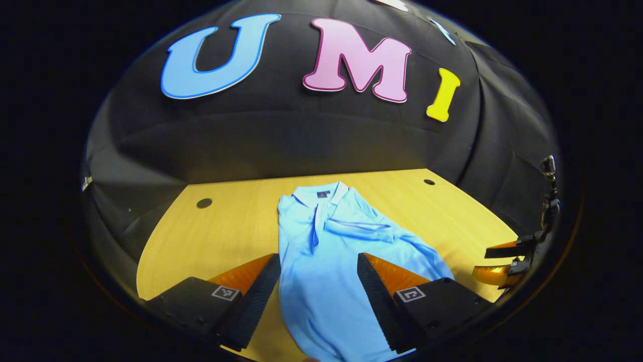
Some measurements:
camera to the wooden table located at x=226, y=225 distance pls 319 millimetres
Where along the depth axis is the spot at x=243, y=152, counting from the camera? 433 millimetres
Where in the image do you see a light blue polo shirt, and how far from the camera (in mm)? x=329, y=246, 291 millimetres
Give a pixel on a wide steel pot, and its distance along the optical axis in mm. Not in this picture
